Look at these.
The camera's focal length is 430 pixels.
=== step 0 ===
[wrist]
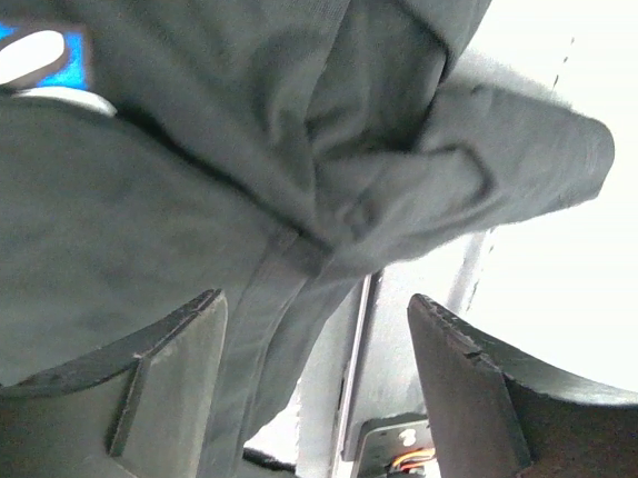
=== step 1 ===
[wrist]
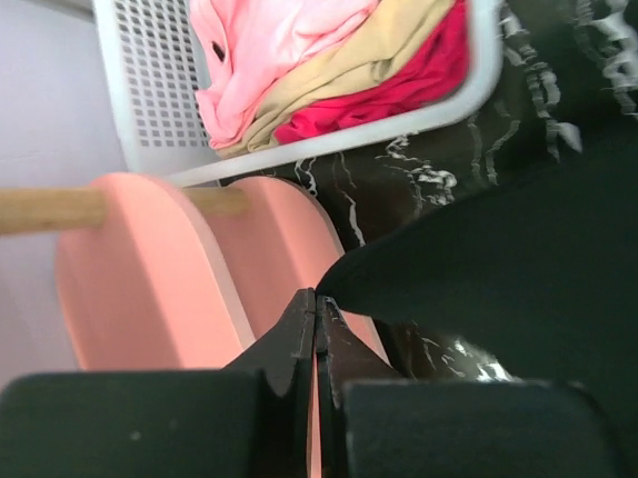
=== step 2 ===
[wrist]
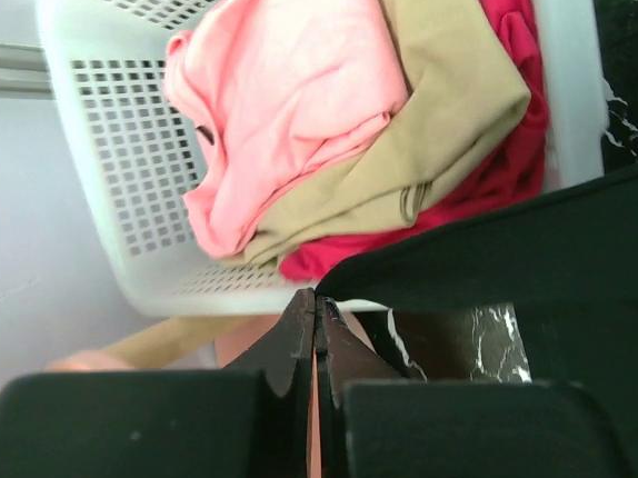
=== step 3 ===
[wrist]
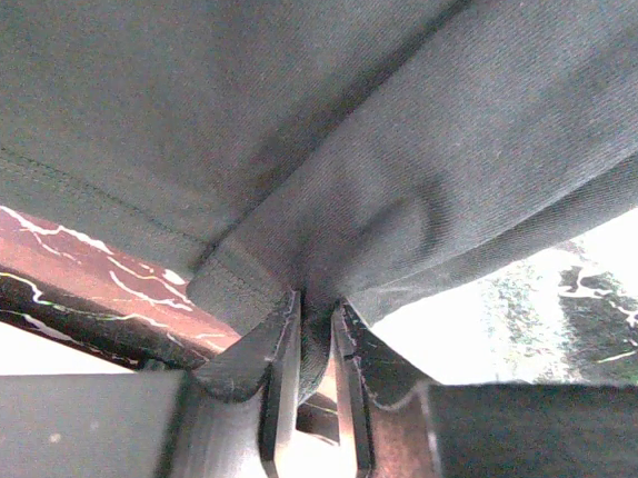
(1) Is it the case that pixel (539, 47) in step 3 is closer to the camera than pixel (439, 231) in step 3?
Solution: yes
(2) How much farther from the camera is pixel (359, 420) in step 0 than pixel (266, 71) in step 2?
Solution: 5.8 cm
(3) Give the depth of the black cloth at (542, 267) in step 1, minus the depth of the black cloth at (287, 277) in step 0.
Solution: 8.2 cm
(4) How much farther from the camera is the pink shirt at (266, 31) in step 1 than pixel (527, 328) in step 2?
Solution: 8.6 cm
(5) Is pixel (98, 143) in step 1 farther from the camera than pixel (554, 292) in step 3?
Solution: yes
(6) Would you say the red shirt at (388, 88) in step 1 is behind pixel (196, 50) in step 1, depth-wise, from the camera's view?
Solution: no
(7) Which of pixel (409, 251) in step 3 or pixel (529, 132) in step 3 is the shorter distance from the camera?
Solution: pixel (529, 132) in step 3
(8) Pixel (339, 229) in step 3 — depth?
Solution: roughly 13.9 cm
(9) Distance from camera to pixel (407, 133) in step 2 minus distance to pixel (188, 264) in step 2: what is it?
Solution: roughly -17.6 cm
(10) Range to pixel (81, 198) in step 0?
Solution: roughly 17.8 cm
